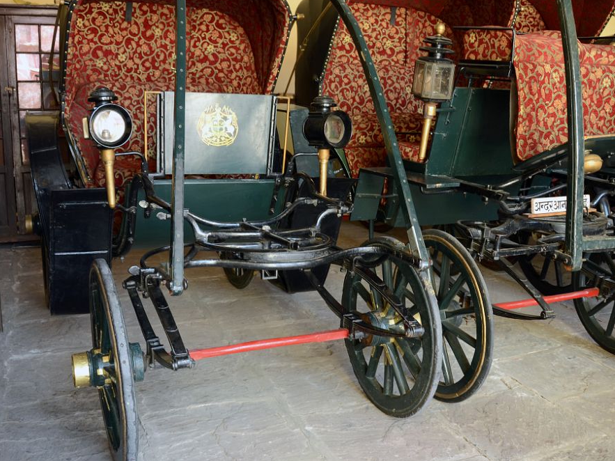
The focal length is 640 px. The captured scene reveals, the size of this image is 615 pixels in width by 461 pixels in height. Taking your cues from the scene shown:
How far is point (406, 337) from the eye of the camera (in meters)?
2.25

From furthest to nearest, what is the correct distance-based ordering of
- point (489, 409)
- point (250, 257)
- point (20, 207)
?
point (20, 207) > point (489, 409) > point (250, 257)

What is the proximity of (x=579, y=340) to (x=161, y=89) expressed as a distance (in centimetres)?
299

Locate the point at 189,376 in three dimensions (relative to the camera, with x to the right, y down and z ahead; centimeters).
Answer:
(-54, 67, 296)

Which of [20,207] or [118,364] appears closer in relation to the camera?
[118,364]

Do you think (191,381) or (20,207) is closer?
(191,381)

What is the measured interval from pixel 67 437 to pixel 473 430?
1.55 m

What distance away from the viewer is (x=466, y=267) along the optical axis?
8.19ft

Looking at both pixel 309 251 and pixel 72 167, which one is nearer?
pixel 309 251

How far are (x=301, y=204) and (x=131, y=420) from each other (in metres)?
1.33

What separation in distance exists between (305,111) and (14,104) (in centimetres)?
266

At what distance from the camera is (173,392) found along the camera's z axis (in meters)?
2.80

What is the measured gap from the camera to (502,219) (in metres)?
3.44

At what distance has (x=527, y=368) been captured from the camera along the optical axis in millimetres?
3078

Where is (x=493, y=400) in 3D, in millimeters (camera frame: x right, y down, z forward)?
(808, 739, 2760)

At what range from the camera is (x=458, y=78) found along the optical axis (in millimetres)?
3884

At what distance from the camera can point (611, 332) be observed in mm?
3229

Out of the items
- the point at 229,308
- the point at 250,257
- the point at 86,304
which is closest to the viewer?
the point at 250,257

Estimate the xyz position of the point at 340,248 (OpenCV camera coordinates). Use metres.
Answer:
(0.13, 0.07, 2.52)

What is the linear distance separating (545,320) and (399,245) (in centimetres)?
177

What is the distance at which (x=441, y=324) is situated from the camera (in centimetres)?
227

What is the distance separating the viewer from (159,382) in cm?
288

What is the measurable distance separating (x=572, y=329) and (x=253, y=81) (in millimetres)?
2544
